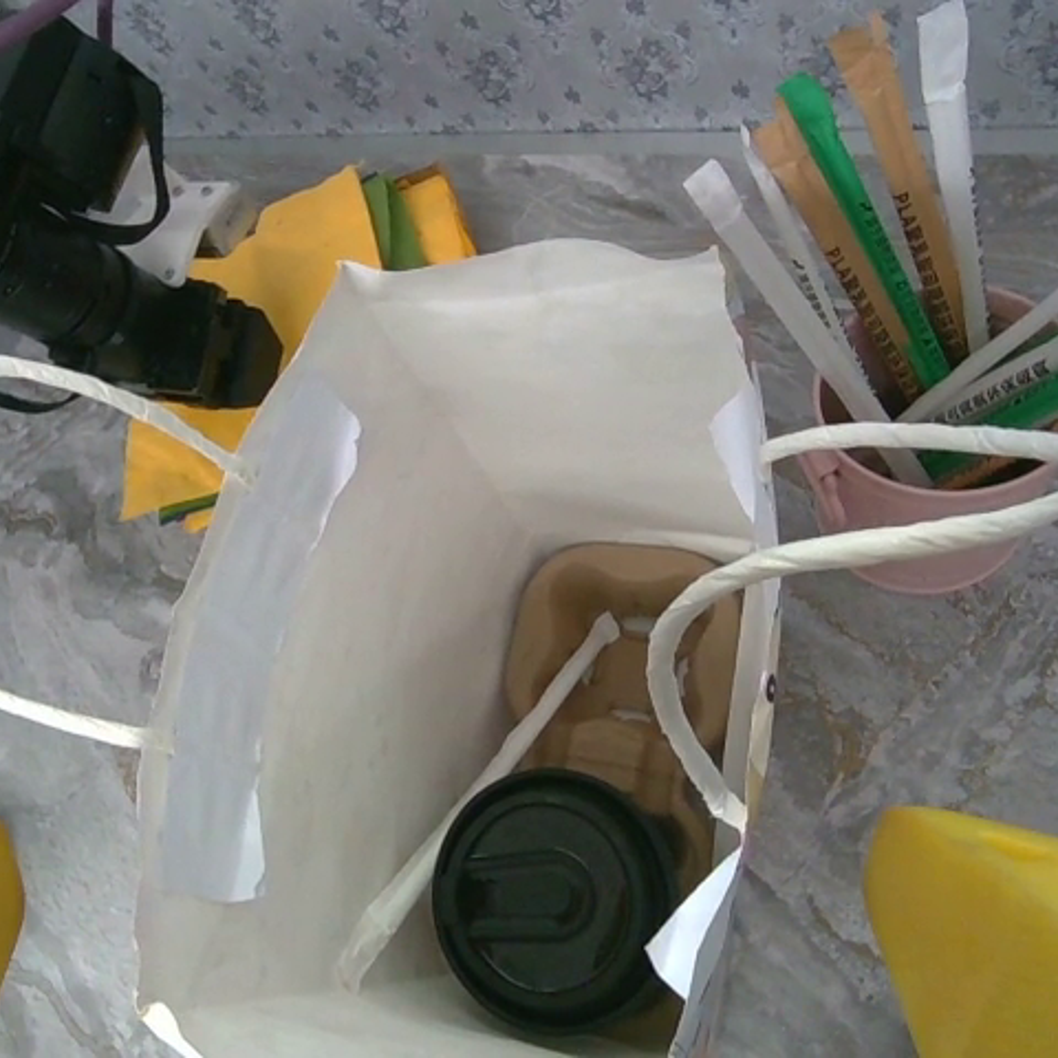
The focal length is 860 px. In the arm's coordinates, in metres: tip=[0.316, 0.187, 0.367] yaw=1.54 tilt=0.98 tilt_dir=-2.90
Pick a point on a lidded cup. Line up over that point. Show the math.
Lidded cup: pixel (552, 895)
Where the gripper would land: (736, 945)
Offset right in the picture ≈ -0.048 m
Offset up in the picture ≈ 0.014 m
Picture right, in the arm's axes = (cos(yaw), sin(yaw)) = (cos(1.54), sin(1.54)) = (0.031, 1.000)
Picture up, in the arm's axes = (-sin(yaw), cos(yaw)) = (-1.000, 0.031)
Move = offset right × picture right + offset up × picture up = -0.048 × (0.031, 1.000) + 0.014 × (-1.000, 0.031) = (-0.015, -0.048) m
Target = tip + move = (0.316, 0.187) + (-0.015, -0.048) = (0.301, 0.139) m
Distance to move = √((-0.015)² + (-0.048)²) = 0.050 m
Lined up to begin with (within 0.02 m)? 0.050 ≥ 0.02, so no
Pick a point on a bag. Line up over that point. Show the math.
Bag: pixel (477, 439)
Where the gripper would land: (736, 945)
Offset right in the picture ≈ -0.055 m
Offset up in the picture ≈ 0.179 m
Picture right, in the arm's axes = (cos(yaw), sin(yaw)) = (cos(1.54), sin(1.54)) = (0.031, 1.000)
Picture up, in the arm's axes = (-sin(yaw), cos(yaw)) = (-1.000, 0.031)
Move = offset right × picture right + offset up × picture up = -0.055 × (0.031, 1.000) + 0.179 × (-1.000, 0.031) = (-0.181, -0.049) m
Target = tip + move = (0.316, 0.187) + (-0.181, -0.049) = (0.135, 0.138) m
Distance to move = √((-0.181)² + (-0.049)²) = 0.188 m
Lined up to begin with (within 0.02 m)? 0.188 ≥ 0.02, so no
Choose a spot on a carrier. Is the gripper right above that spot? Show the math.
Carrier: pixel (620, 642)
Where the gripper would land: (736, 945)
Offset right in the picture ≈ -0.032 m
Offset up in the picture ≈ 0.143 m
Picture right, in the arm's axes = (cos(yaw), sin(yaw)) = (cos(1.54), sin(1.54)) = (0.031, 1.000)
Picture up, in the arm's axes = (-sin(yaw), cos(yaw)) = (-1.000, 0.031)
Move = offset right × picture right + offset up × picture up = -0.032 × (0.031, 1.000) + 0.143 × (-1.000, 0.031) = (-0.144, -0.028) m
Target = tip + move = (0.316, 0.187) + (-0.144, -0.028) = (0.172, 0.159) m
Distance to move = √((-0.144)² + (-0.028)²) = 0.147 m
Lined up (within 0.02 m)? 0.147 ≥ 0.02, so no
